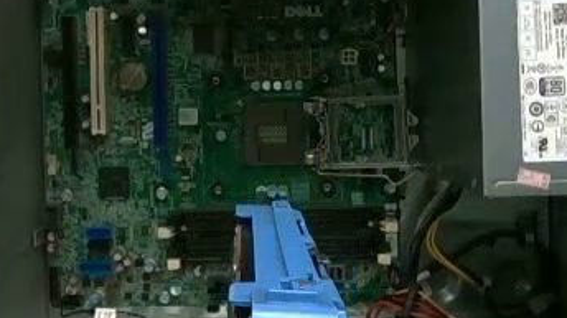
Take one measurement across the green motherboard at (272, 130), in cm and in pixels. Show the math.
True size: about 24.5 cm
Edge pixels: (46, 135), (408, 128)
Apparent size = sqrt((408 - 46)^2 + (135 - 128)^2) = 362 px
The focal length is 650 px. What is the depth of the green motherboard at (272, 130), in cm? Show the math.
Distance from the camera = focal length * true size / apparent size = 650 * 24.5 / 362 = 44.0 cm
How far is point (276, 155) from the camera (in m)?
0.446
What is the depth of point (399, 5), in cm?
44.6
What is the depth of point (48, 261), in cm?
44.7
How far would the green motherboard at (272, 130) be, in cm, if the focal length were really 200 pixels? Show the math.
Distance from the camera = focal length * true size / apparent size = 200 * 24.5 / 362 = 13.5 cm
